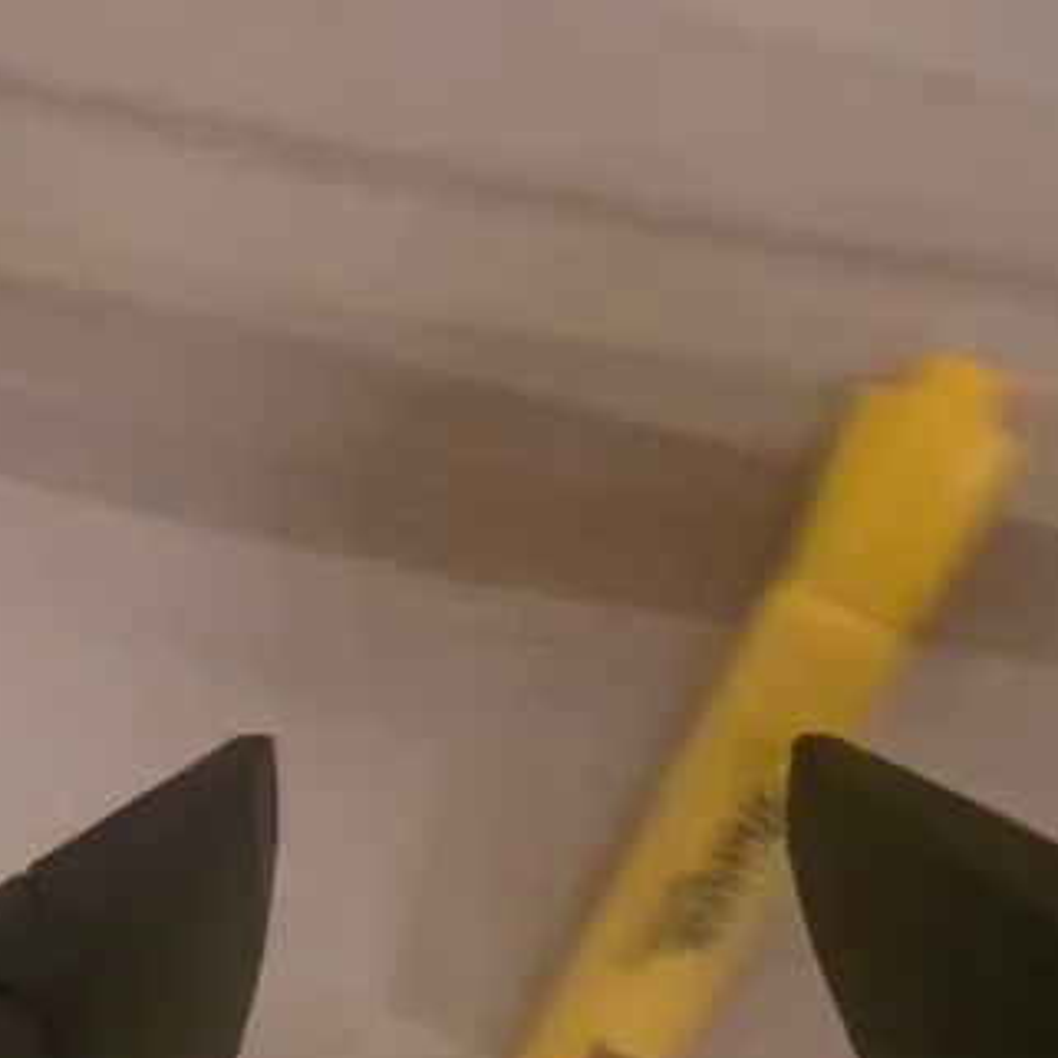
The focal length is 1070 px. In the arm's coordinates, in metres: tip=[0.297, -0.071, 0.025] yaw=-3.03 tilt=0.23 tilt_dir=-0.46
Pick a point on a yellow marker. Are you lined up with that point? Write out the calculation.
Yellow marker: pixel (927, 449)
Spot straight below the gripper: (569, 677)
Gap right in the picture ≈ 0.038 m
Gap up in the picture ≈ 0.033 m
Picture right, in the arm's axes = (cos(yaw), sin(yaw)) = (cos(-3.03), sin(-3.03)) = (-0.994, -0.111)
Picture up, in the arm's axes = (-sin(yaw), cos(yaw)) = (0.111, -0.994)
Move = gap right · picture right + gap up · picture up = 0.038 · (-0.994, -0.111) + 0.033 · (0.111, -0.994) = (-0.034, -0.037) m
New position = tip + move = (0.297, -0.071) + (-0.034, -0.037) = (0.263, -0.108) m
Length of the move = √((-0.034)² + (-0.037)²) = 0.050 m
Lined up (within 0.02 m)? 0.050 ≥ 0.02, so no
